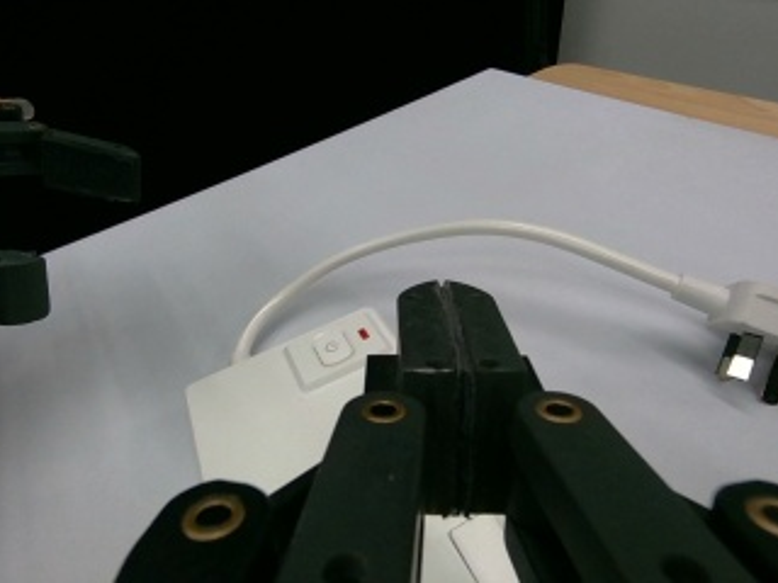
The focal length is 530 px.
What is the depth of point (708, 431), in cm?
18.4
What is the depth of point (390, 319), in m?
0.26
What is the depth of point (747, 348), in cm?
18.7
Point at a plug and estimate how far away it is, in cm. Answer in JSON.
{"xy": [774, 319], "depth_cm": 17.8}
